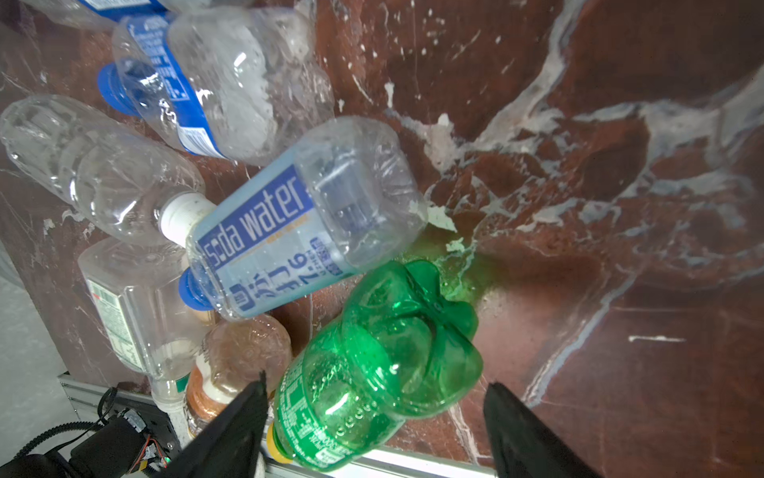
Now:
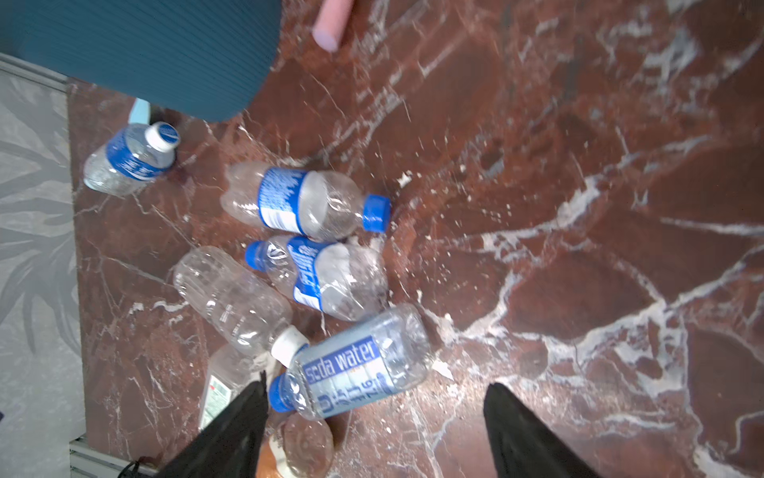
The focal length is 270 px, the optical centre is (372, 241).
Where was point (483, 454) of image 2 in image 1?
[507, 335]
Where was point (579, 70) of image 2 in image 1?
out of view
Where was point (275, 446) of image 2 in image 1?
[201, 360]
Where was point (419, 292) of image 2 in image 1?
[389, 86]
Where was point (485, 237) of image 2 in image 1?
out of view
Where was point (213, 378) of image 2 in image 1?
[91, 283]
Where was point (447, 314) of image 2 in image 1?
[441, 116]
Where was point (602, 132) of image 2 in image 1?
out of view
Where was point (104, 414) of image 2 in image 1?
[71, 347]
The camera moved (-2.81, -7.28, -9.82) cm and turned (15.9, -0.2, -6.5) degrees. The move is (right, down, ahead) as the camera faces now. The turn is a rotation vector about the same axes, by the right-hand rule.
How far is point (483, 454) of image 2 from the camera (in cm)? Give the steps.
Same point in image 1: (507, 335)
Lens distortion: small, but non-square pixels can throw off triangulation
Depth ≈ 21.7 cm
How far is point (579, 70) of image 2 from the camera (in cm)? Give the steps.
Same point in image 1: out of view, so can't triangulate
Depth ≈ 19.3 cm
